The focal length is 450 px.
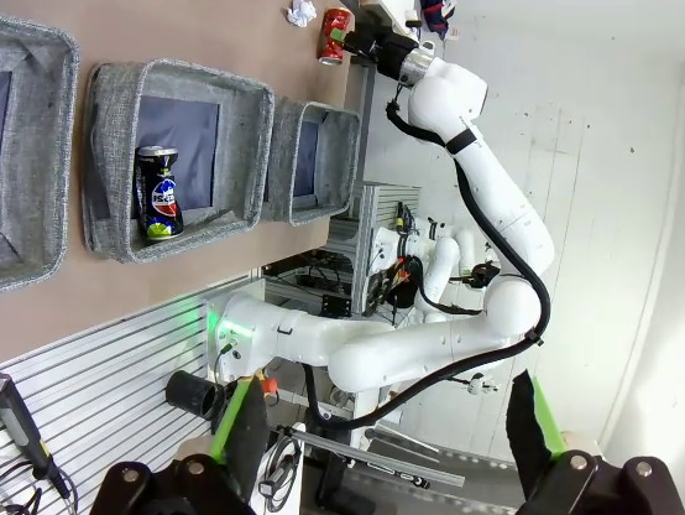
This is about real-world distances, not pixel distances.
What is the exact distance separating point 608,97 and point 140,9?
3.448 metres

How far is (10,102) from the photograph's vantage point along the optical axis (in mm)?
325

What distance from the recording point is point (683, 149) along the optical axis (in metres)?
2.578

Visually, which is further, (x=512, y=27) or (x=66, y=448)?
(x=512, y=27)

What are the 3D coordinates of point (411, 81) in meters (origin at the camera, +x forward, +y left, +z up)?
(0.848, -0.135, 0.356)

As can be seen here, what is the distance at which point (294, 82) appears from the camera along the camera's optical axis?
32.93 inches

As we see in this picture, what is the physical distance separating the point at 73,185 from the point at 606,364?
3736 millimetres

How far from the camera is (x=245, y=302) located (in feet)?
3.369

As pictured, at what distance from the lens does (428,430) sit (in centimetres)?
394.5

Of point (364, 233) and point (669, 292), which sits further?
point (669, 292)

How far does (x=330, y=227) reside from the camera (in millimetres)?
2223

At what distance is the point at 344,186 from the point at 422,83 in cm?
30.3

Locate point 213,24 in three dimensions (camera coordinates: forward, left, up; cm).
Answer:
(58.3, 19.4, 34.5)

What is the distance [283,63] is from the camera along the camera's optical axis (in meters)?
0.784

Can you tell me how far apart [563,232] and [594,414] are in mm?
1575

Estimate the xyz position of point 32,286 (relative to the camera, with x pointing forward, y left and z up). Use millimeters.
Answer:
(402, 336, -28)

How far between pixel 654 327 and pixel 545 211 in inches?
48.74

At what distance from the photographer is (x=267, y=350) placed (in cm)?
97.9

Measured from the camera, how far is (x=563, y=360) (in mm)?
3264

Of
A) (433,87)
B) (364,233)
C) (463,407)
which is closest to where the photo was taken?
(433,87)

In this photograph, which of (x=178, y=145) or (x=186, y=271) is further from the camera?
(x=186, y=271)

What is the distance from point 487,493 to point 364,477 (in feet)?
3.632

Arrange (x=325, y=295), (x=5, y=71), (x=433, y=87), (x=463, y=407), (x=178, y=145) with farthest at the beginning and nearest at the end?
(x=463, y=407) → (x=325, y=295) → (x=433, y=87) → (x=178, y=145) → (x=5, y=71)
